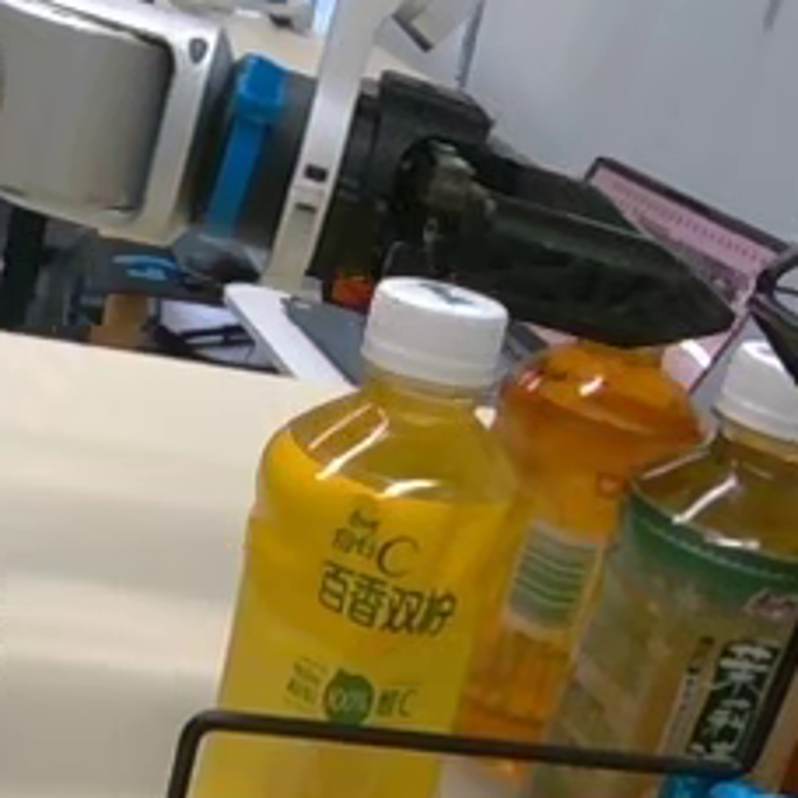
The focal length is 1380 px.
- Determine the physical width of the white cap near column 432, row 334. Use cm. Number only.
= 3.0
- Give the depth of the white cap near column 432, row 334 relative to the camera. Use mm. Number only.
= 301
